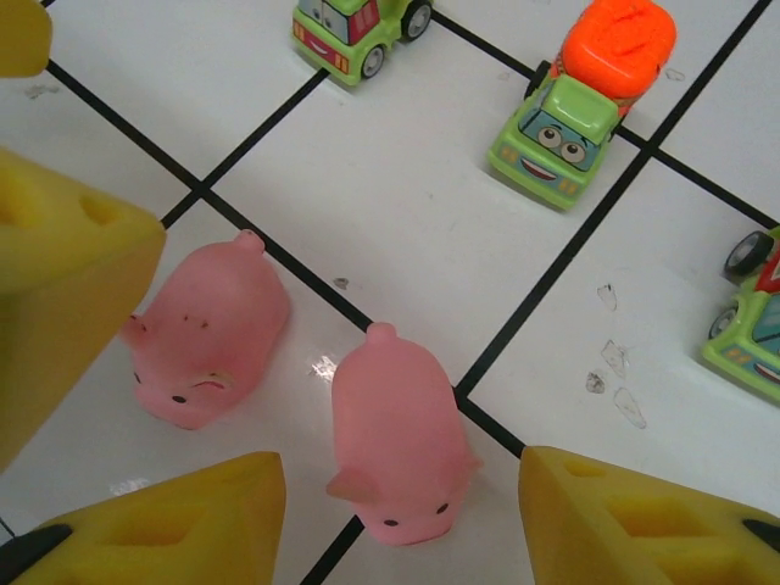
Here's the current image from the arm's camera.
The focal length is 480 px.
Input: How far does the TCP still need to travel forward to reach the level of the pink pig, in m?
Output: 0.010 meters
